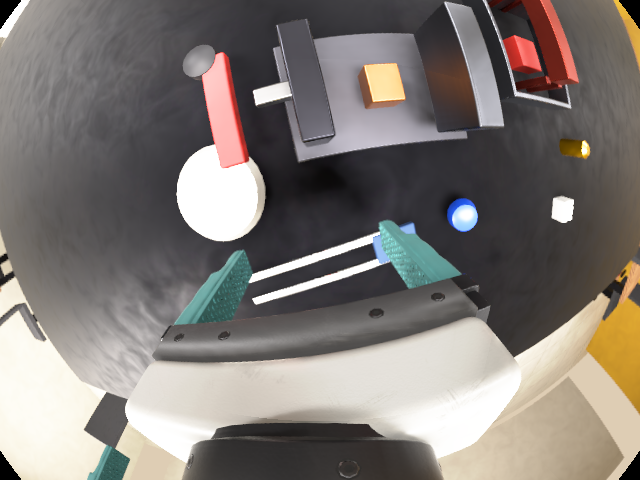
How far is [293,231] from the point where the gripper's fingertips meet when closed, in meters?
0.064

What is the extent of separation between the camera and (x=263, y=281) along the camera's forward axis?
0.263m

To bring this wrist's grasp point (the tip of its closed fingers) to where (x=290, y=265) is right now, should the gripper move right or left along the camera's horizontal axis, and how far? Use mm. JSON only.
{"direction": "left", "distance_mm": 27}

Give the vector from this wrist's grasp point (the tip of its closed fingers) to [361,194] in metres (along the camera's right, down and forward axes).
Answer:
(0.048, -0.054, 0.045)

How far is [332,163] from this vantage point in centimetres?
21.9

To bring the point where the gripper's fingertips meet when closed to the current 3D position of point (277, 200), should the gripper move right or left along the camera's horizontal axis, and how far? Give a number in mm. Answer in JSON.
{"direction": "left", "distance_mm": 38}

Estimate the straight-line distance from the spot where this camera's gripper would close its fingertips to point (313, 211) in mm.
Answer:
62

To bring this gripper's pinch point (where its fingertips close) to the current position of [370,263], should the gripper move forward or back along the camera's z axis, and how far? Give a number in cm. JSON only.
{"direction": "forward", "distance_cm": 6.6}

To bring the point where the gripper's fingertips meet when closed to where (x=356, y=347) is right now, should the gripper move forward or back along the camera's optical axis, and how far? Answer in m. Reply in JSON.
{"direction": "back", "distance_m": 0.128}

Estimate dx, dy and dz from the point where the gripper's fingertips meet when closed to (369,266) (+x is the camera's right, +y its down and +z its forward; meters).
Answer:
(0.061, 0.022, 0.067)

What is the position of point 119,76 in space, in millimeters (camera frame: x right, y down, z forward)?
(-259, -211, 162)

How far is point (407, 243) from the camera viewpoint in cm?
13.0

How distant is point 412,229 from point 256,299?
0.648 ft

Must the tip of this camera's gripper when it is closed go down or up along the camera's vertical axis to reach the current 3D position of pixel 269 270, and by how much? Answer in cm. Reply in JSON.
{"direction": "down", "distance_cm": 2.6}

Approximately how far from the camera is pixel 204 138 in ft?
0.670

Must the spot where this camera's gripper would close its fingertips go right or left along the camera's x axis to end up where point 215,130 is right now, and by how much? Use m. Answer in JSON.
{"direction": "left", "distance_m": 0.068}

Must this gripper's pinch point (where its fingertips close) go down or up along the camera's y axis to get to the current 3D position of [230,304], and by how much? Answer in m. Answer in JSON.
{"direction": "down", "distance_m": 0.034}

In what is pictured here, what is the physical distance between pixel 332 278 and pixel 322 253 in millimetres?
33

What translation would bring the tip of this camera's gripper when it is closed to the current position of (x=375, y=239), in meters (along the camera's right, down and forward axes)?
(0.064, -0.008, 0.054)

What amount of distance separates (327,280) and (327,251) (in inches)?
1.40
